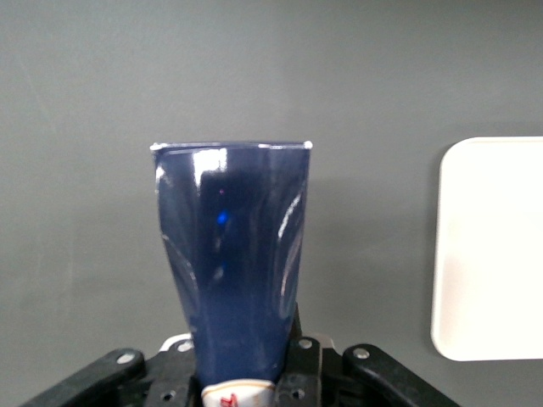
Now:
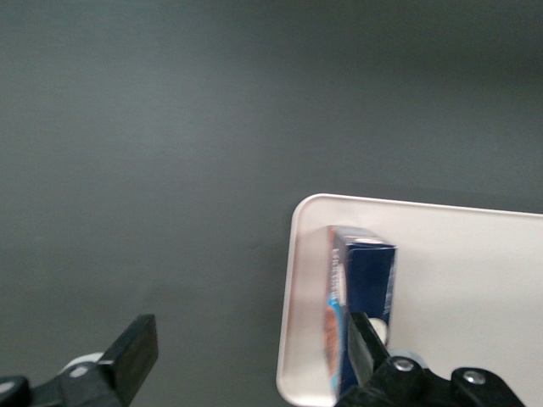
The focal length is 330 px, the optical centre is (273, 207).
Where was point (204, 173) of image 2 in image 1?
[336, 130]
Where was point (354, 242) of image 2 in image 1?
out of view
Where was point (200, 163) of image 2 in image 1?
[331, 119]
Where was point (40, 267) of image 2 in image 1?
[163, 254]
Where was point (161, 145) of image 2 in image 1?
[286, 103]
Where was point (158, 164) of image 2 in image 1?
[284, 125]
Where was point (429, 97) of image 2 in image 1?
out of view
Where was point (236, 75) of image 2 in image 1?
[363, 14]
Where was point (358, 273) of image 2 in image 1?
out of view
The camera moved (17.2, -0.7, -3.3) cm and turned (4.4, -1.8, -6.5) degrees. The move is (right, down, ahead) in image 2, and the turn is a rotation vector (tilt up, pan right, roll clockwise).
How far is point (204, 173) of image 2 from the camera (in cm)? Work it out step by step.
Match in image 1: (336, 130)
Lens distortion: small
Corrected for the turn = (336, 130) rotated by (-4.4, 1.8, 6.5) degrees = (353, 164)
Parallax in x = 353 - 204 = 149 px
Pixels from centre = 353 - 273 = 80 px
Depth = (focal length * move right - pixels from centre * move ahead) / parallax = (330 * 17.2 - 80 * (-3.3)) / 149 = (5676 - (-264)) / 149 = 5940 / 149 = 39.9 cm
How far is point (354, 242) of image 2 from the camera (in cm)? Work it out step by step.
Match in image 1: out of view, so can't triangulate
Depth by eye: about 29.2 cm
